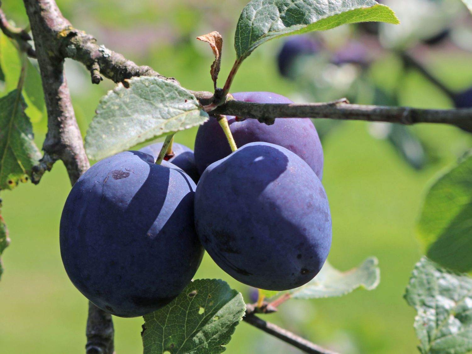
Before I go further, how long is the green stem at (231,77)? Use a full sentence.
In the real world, the longest dimension of the green stem at (231,77) is about 0.015 m.
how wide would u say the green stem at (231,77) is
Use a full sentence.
The green stem at (231,77) is roughly 0.002 m across.
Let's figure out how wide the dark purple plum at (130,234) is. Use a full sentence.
The real-world width of the dark purple plum at (130,234) is close to 0.041 m.
